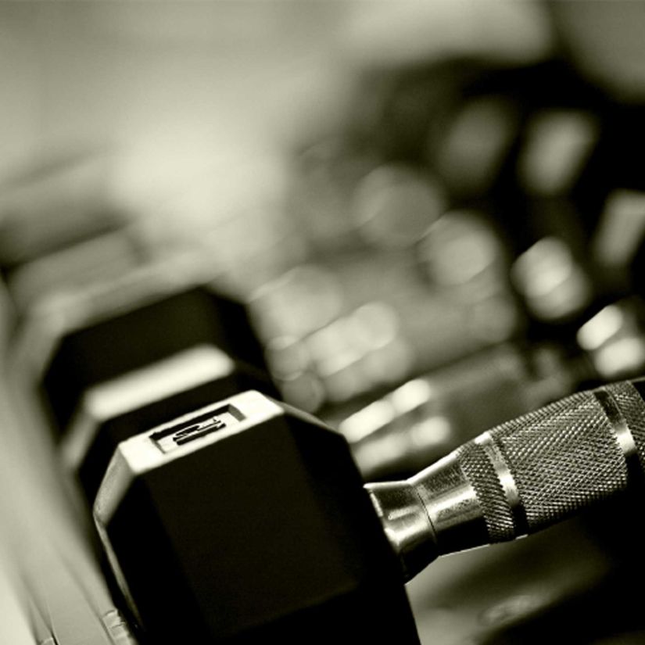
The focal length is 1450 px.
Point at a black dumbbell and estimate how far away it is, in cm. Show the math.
Pixel: (249, 532)
Opposite edges: (106, 474), (406, 600)
Size in pixels = √((406 - 106)² + (600 - 474)²) = 325 px
Actual size ≈ 9.4 cm
Distance from the camera = focal length × actual size / size in pixels = 1450 × 9.4 / 325 = 41.9 cm
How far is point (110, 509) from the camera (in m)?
0.432
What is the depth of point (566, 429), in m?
0.471
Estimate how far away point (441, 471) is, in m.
0.468
